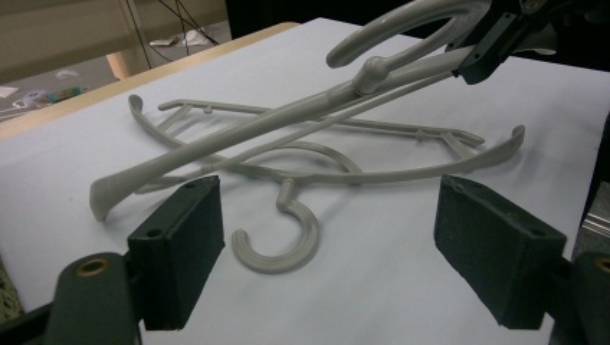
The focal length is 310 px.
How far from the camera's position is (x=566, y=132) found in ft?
1.07

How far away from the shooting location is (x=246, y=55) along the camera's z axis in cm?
50.4

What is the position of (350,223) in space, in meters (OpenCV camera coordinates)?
(0.036, 0.040, 0.240)

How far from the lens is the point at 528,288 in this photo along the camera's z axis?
2.67 inches

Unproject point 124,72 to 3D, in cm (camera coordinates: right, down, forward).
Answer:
(-98.8, -54.7, 170.5)

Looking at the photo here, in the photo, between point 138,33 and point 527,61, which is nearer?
point 527,61

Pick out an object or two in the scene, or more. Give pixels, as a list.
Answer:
- top hanger [288,120]

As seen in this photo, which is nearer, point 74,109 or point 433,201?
point 433,201

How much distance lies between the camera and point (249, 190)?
0.27m

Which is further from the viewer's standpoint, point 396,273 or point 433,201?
point 433,201

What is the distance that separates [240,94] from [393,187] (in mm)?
237

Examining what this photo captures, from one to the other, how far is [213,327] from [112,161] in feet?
0.68

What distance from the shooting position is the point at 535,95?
0.39 metres

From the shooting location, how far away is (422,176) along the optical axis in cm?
26.6

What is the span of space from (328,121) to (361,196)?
0.355 feet

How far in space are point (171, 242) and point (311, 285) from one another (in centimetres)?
15.2

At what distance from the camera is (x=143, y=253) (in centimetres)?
6.6

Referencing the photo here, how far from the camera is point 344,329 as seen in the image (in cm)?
18.1
